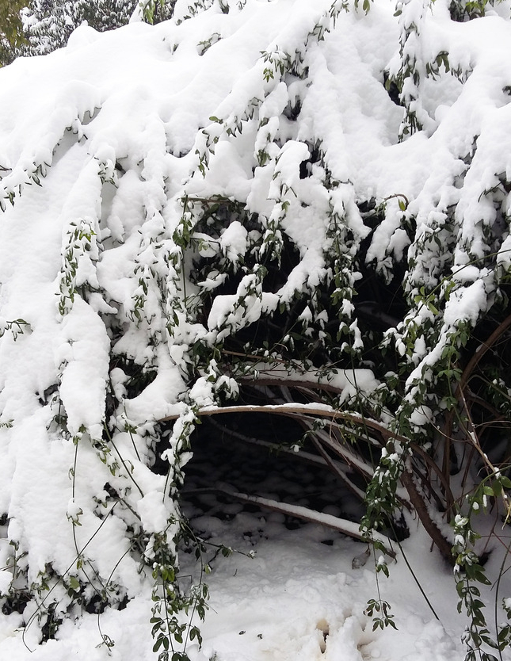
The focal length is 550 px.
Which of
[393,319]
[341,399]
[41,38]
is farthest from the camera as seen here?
[41,38]

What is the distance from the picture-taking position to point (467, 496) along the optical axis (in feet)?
5.21

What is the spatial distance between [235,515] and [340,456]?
67 cm

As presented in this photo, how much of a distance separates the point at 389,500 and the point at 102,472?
107cm

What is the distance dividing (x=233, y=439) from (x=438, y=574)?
147 centimetres

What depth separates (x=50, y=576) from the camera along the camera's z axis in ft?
6.68

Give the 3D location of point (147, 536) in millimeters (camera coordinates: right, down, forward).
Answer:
(-408, 781, 2059)

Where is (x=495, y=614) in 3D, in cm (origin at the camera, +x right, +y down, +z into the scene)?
(79, 94, 182)

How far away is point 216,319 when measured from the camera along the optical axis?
7.01 feet

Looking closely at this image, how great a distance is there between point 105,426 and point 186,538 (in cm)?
79

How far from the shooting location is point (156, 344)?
2.28 metres

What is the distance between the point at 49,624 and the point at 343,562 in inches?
48.7

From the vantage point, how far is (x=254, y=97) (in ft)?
7.73

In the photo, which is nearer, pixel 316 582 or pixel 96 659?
pixel 96 659

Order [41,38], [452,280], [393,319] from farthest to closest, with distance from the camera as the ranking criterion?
[41,38] → [393,319] → [452,280]

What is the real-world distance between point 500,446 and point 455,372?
858mm

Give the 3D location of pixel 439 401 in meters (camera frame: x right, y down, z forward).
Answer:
(0.63, 0.25, 1.92)

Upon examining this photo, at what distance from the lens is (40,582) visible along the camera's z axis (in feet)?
6.59

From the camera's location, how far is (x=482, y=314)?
1864 millimetres

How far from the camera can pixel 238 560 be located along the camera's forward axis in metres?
2.53

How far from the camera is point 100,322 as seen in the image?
2255 millimetres

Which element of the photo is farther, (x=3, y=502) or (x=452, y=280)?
(x=3, y=502)
